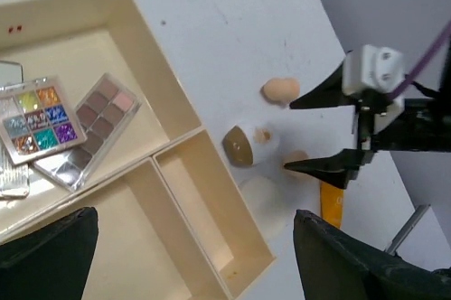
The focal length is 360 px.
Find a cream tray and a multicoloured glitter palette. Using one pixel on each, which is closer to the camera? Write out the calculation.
Cream tray: at (182, 248), depth: about 36.9 cm
Multicoloured glitter palette: at (37, 126), depth: about 32.6 cm
Compare the depths: 32.6 < 36.9
Closer: multicoloured glitter palette
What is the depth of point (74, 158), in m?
0.352
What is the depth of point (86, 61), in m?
0.387
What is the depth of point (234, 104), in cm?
50.5
